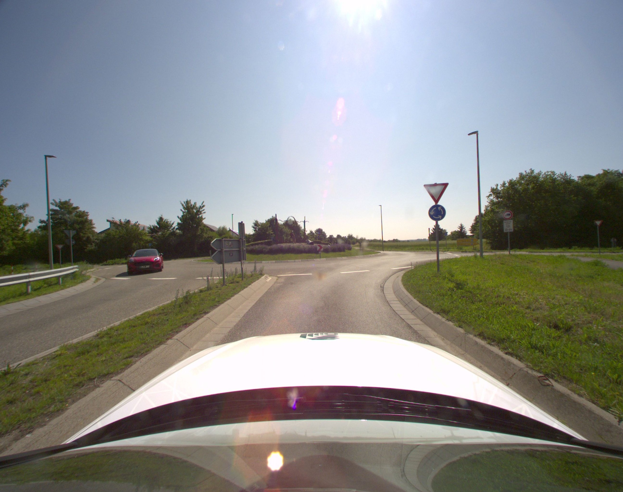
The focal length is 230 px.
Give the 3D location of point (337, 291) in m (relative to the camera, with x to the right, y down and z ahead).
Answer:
(0.68, 1.44, 7.35)

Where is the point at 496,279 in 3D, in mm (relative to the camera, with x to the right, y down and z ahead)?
(5353, 1023, 6901)

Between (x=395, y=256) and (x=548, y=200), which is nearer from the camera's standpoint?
(x=395, y=256)

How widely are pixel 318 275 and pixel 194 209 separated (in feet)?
139

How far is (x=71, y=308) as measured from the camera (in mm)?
6341

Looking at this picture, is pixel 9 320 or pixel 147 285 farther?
pixel 147 285

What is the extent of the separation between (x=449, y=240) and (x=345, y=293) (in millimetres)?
47820

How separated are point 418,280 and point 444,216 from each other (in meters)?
2.66

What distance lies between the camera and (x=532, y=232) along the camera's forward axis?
39311 mm

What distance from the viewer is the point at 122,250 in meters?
41.9

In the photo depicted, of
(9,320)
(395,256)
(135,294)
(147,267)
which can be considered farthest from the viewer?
(395,256)

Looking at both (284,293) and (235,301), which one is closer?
(235,301)

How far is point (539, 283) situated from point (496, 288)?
2.37m

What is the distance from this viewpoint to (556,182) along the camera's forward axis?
38.7 meters

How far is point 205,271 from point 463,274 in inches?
511

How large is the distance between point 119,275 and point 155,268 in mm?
1818

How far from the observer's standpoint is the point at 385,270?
38.7ft

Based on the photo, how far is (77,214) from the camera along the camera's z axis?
40.9 m

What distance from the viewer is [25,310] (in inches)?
258

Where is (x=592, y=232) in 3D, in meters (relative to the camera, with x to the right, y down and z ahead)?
(44.98, -1.97, 37.87)

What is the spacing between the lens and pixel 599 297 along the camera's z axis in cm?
507

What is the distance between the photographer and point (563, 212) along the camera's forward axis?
36555mm

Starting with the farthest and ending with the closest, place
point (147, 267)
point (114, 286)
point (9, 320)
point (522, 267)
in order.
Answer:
1. point (147, 267)
2. point (522, 267)
3. point (114, 286)
4. point (9, 320)
